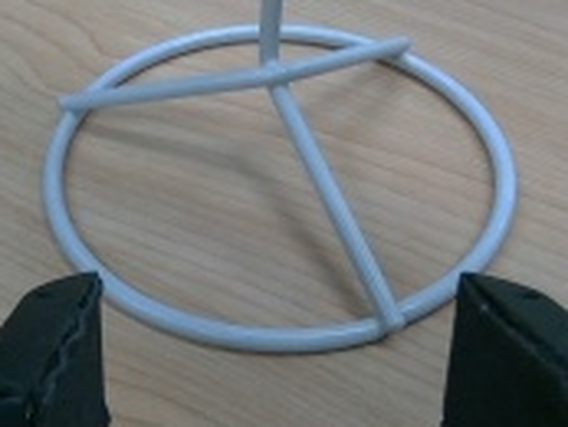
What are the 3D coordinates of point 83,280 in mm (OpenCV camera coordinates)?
(-28, 10, 99)

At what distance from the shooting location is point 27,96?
0.234m

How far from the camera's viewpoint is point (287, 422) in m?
0.156

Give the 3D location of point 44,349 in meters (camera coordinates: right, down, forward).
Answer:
(-0.027, 0.015, 0.076)

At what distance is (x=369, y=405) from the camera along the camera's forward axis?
0.161 metres

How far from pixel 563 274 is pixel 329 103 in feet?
0.295

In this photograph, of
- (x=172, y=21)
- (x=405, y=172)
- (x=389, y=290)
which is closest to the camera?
(x=389, y=290)

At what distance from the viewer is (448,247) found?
0.196 meters

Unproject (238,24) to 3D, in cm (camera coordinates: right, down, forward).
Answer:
(-1.7, -6.9, 26.8)

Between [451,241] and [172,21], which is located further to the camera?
[172,21]

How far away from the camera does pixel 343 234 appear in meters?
0.180

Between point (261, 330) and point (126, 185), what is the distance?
66 millimetres

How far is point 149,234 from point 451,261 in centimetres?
8.1

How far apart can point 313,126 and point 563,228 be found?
0.078 metres

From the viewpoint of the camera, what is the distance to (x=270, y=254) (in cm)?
19.1

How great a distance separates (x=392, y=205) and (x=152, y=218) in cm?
6.7

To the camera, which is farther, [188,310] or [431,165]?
[431,165]

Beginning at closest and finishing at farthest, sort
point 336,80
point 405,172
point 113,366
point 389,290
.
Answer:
point 113,366 → point 389,290 → point 405,172 → point 336,80

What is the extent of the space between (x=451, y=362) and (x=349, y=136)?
4.99 inches

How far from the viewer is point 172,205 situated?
202mm

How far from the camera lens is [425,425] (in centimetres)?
15.8

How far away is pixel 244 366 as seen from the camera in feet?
0.544

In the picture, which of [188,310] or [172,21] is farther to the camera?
[172,21]
